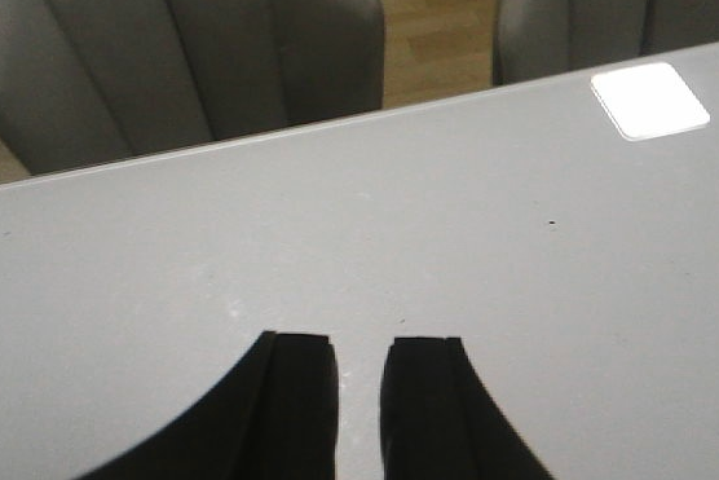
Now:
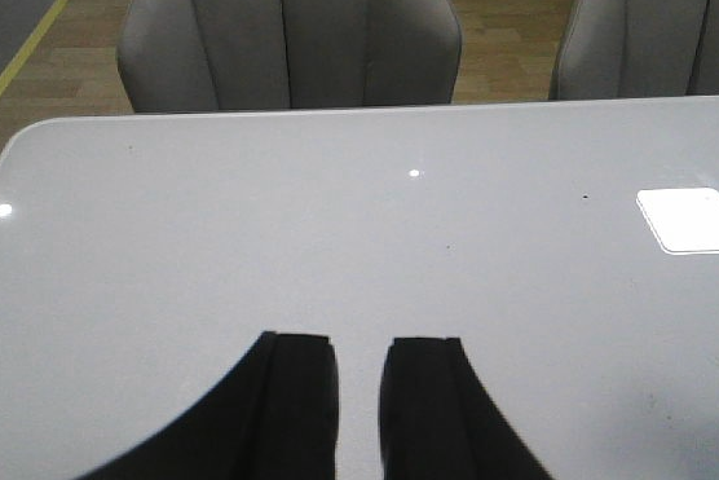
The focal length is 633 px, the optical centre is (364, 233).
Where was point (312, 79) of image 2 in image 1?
[219, 74]
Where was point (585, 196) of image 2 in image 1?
[549, 218]
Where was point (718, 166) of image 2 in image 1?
[695, 151]
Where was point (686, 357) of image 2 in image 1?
[690, 436]
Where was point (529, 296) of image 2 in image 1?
[502, 377]
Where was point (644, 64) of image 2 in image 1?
[594, 8]
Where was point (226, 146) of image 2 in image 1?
[121, 212]
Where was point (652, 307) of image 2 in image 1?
[644, 369]
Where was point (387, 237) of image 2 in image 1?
[327, 316]
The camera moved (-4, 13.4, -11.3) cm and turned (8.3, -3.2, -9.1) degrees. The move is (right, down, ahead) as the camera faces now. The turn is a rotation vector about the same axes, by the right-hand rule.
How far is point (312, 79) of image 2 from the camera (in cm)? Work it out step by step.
Same point in image 1: (219, 74)
Lens distortion: small
Corrected for the turn = (219, 74) rotated by (-8.3, 3.2, 9.1) degrees = (278, 152)
Shift in y = 152 − 79 = 73 px
Pixels from centre = 152 − 233 = -81 px
Depth = (focal length × move down − pixels from centre × move ahead) / shift = (633 × 13.4 − (-81) × (-11.3)) / 73 = (8482.2 − 915.3) / 73 = 7566.9 / 73 = 103.7 cm
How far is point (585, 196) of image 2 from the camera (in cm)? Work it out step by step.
Same point in image 1: (549, 218)
Lens distortion: small
Corrected for the turn = (549, 218) rotated by (-8.3, 3.2, 9.1) degrees = (583, 344)
Shift in y = 344 − 196 = 148 px
Pixels from centre = 344 − 233 = 111 px
Depth = (focal length × move down − pixels from centre × move ahead) / shift = (633 × 13.4 − 111 × (-11.3)) / 148 = (8482.2 − (-1254.3)) / 148 = 9736.5 / 148 = 65.8 cm
